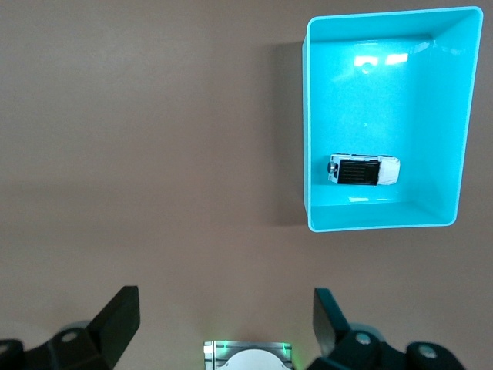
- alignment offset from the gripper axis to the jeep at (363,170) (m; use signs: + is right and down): [+0.212, -0.046]
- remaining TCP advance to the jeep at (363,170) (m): 0.351
